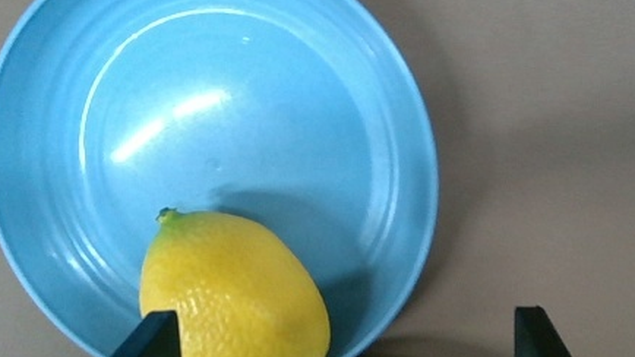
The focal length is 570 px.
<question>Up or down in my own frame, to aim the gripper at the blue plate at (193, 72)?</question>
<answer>Up</answer>
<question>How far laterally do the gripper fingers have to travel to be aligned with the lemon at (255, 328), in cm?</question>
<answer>3.6 centimeters left</answer>
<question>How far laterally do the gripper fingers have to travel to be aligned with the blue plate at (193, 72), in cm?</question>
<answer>7.2 centimeters left</answer>
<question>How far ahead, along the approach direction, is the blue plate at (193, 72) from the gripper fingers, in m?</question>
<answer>Roughly 0.091 meters</answer>
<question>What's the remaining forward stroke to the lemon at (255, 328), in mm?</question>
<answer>Roughly 37 millimeters</answer>
